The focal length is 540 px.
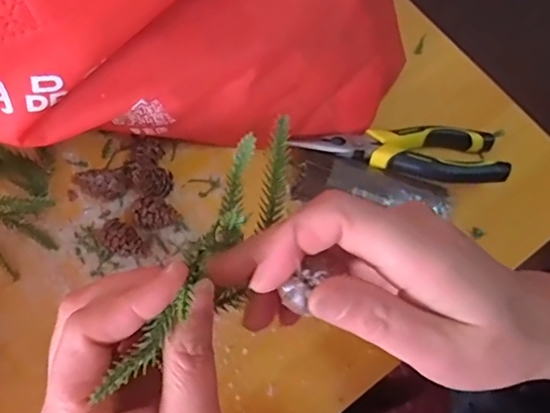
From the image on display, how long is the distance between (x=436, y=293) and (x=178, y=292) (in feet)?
0.290

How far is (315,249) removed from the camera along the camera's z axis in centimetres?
19.0

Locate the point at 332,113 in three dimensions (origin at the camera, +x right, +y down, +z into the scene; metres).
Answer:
(0.041, -0.068, 0.392)

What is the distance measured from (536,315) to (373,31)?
0.231 metres

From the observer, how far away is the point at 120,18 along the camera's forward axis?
253 millimetres

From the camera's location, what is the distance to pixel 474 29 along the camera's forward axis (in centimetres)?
96.5

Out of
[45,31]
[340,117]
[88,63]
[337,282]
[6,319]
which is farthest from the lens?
[340,117]

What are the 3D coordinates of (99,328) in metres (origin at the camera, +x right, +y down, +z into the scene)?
(-0.058, 0.040, 0.175)

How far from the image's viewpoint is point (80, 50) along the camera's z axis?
0.845 ft

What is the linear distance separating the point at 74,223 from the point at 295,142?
0.562ft

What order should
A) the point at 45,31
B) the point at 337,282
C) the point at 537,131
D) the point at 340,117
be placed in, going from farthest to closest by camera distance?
the point at 537,131, the point at 340,117, the point at 45,31, the point at 337,282

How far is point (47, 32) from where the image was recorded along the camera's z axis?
239mm

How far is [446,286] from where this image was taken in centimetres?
19.1

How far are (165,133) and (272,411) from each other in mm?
199

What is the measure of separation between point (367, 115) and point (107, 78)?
0.647 ft

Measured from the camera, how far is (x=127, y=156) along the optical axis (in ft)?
1.317

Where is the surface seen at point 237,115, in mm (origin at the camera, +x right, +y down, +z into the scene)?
(-25, -60, 351)

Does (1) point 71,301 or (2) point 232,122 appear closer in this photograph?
(1) point 71,301

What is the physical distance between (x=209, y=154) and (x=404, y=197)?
146 millimetres

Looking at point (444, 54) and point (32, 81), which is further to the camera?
point (444, 54)

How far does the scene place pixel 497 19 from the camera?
0.900 metres

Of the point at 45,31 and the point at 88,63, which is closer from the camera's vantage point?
the point at 45,31

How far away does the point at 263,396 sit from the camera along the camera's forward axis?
1.175 ft
